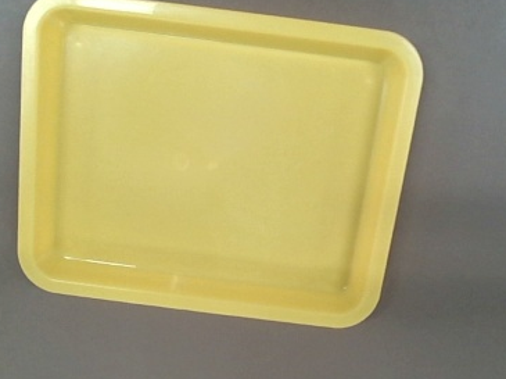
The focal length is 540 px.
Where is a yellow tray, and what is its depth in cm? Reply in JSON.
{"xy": [194, 293], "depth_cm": 50.0}
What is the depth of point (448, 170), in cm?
48.7
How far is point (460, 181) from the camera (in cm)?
48.9
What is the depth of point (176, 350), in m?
0.537
